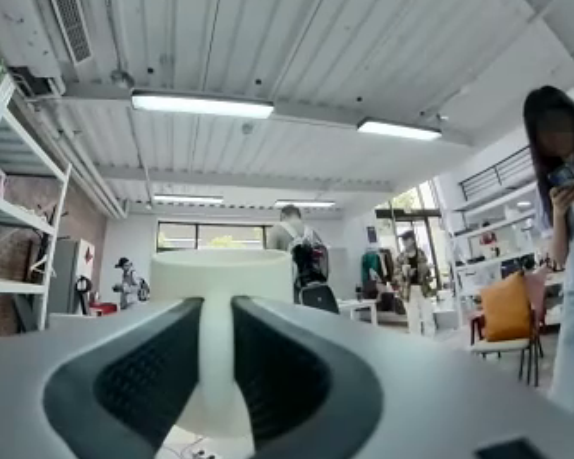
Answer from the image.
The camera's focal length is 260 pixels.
20 ft — is pixel <425, 117> closer than that to the camera?
A: No
B: Yes
Answer: B
From the camera's point of view, is pixel <384, 42> or pixel <103, 286> farther away?
A: pixel <384, 42>
B: pixel <103, 286>
Answer: B
Find the real distance, not the image one, between pixel <43, 28> and pixel <103, 286>.
A: 46.0 ft
B: 16.8 ft
C: 27.8 ft
D: 10.2 ft
Answer: B
What's the camera depth reading for pixel <296, 250>?
A: 7.3 ft
B: 13.9 ft
C: 26.4 ft
D: 50.1 ft
Answer: A
Please determine how far apart pixel <384, 42> and pixel <296, 250> are.
A: 12.0 ft
B: 6.4 ft
C: 22.5 ft
D: 3.4 ft
Answer: B
